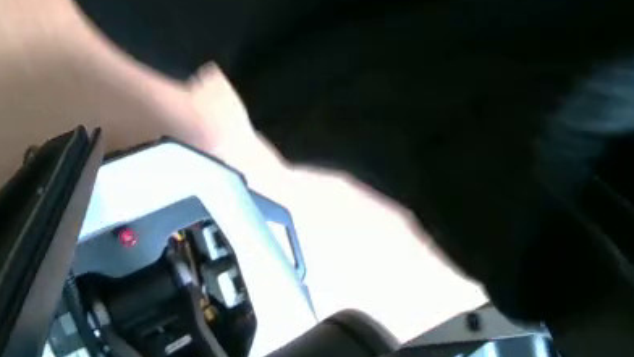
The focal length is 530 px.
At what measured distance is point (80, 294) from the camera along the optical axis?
0.829m

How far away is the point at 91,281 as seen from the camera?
2.734 feet

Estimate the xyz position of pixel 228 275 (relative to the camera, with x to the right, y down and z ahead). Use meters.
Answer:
(-0.169, 0.182, 0.984)

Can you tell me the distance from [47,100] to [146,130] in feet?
0.668

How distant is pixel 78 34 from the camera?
981mm

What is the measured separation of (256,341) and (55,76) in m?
0.636

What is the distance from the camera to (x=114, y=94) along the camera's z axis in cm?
103.4

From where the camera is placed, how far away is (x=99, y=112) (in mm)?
1020

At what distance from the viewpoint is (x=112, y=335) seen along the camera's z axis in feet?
2.794

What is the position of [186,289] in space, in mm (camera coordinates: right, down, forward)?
(-234, 198, 924)

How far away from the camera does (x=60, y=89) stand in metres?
0.975

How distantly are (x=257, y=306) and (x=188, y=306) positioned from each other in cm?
12.9

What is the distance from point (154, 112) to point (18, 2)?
332 millimetres

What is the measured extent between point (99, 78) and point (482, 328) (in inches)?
35.60

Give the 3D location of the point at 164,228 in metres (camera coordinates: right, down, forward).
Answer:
(-0.259, 0.084, 0.867)

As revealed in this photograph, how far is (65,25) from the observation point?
38.11 inches

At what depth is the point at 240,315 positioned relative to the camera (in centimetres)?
97.8

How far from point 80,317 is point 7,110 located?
0.419 metres
